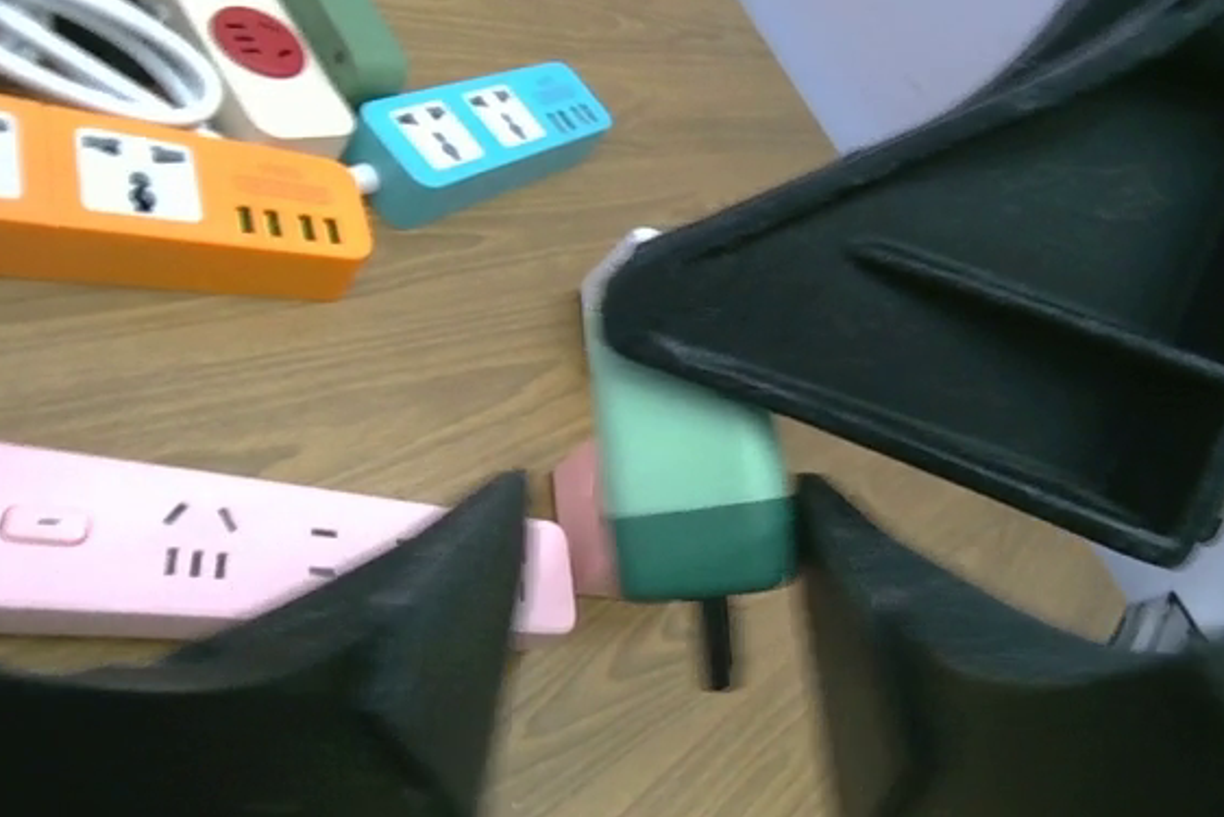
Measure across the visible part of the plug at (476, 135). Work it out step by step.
Real size ≈ 5.6 cm
Edges: (456, 83), (499, 193)
Apparent size = √((499 − 456)² + (193 − 83)²) = 118 px
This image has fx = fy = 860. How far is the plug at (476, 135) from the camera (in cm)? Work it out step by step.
Distance = focal length × real size ÷ apparent size = 860 × 5.6 ÷ 118 = 40.8 cm
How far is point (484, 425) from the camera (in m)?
0.37
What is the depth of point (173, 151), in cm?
29.9
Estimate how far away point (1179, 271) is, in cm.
10.8
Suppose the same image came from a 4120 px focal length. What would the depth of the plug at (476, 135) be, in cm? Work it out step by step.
Distance = focal length × real size ÷ apparent size = 4120 × 5.6 ÷ 118 = 195.5 cm
